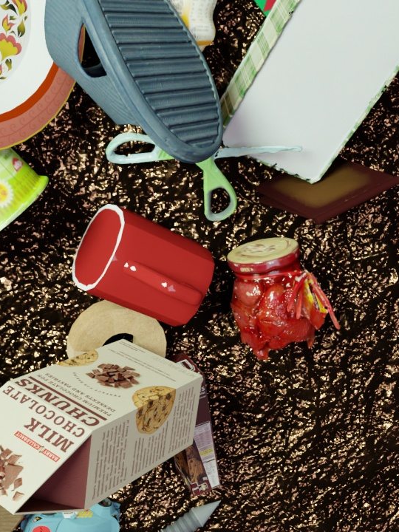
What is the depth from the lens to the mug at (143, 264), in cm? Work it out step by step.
Edges: (81, 240), (205, 296)
Physical span parallel to the image plane ≈ 11.9 cm
Apparent span = sqrt((205 - 81)^2 + (296 - 240)^2) = 136 px
Focal length ≈ 680 px
Depth = focal length * physical span / apparent span = 680 * 11.9 / 136 = 59.5 cm
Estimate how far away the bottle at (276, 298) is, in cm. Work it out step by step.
Edges: (261, 239), (309, 347)
Physical span parallel to the image plane ≈ 11.6 cm
Apparent span = sqrt((309 - 261)^2 + (347 - 239)^2) = 118 px
Depth = focal length * physical span / apparent span = 680 * 11.6 / 118 = 66.8 cm
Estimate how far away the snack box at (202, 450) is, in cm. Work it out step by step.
Edges: (181, 353), (200, 494)
Physical span parallel to the image plane ≈ 14.9 cm
Apparent span = sqrt((200 - 181)^2 + (494 - 353)^2) = 142 px
Depth = focal length * physical span / apparent span = 680 * 14.9 / 142 = 71.4 cm
